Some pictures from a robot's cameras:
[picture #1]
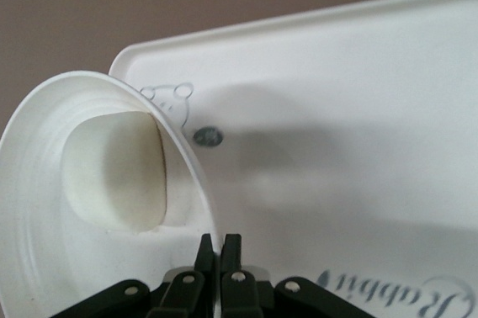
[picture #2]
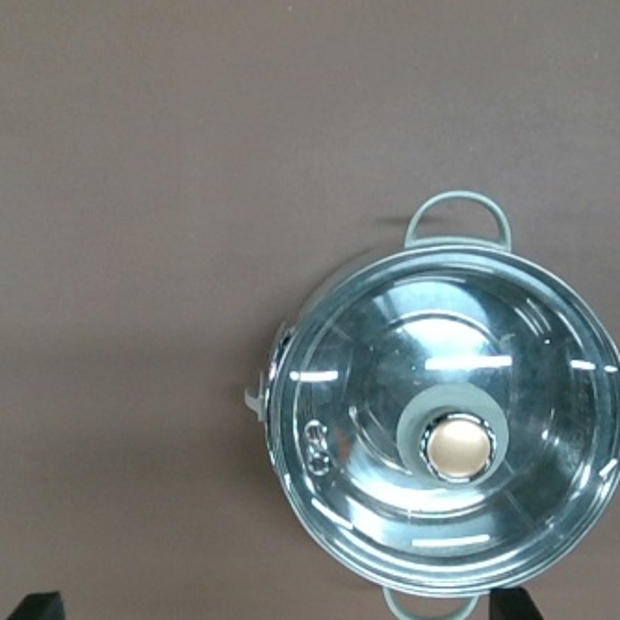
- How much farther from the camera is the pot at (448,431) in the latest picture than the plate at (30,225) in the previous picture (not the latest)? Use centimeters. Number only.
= 21.2
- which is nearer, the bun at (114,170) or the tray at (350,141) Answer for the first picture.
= bun
